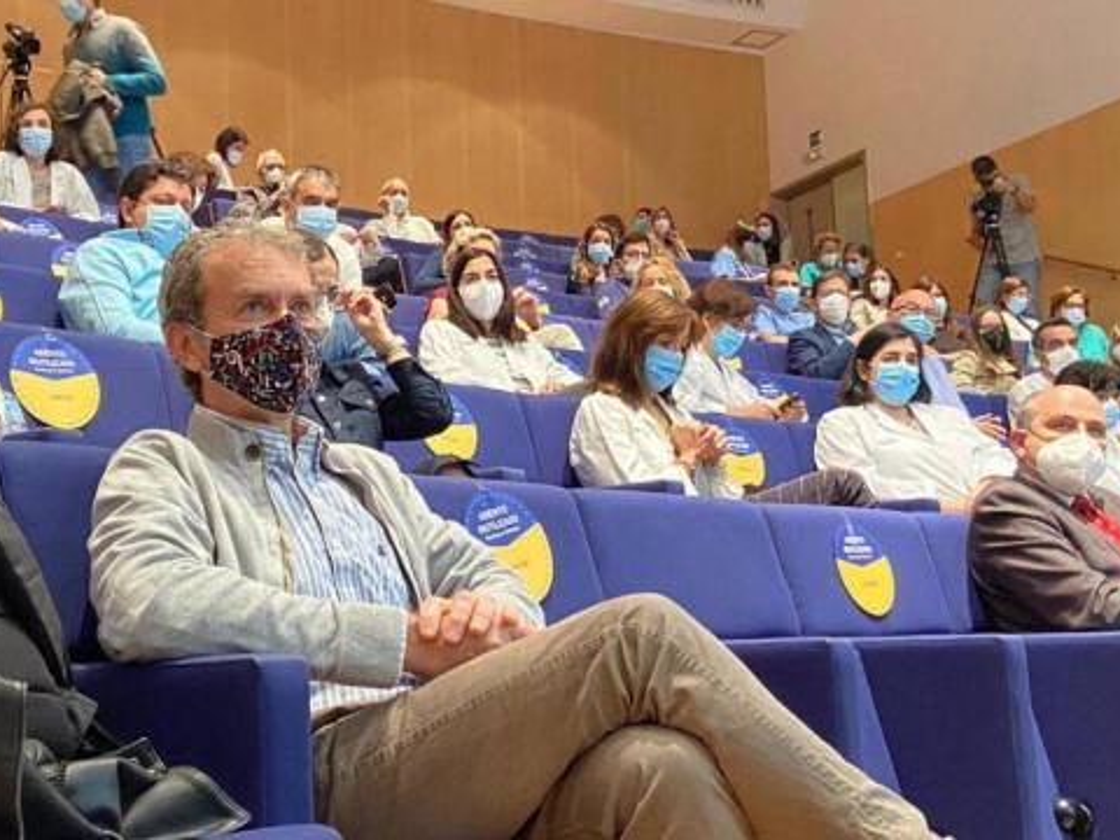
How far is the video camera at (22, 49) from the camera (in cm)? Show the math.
Edge pixels: (21, 25), (21, 74)
Actual span ≈ 22.5 cm
Apparent span = 74 - 25 = 49 px
Focal length ≈ 1540 px
Depth = focal length * actual span / apparent span = 1540 * 22.5 / 49 = 707.1 cm
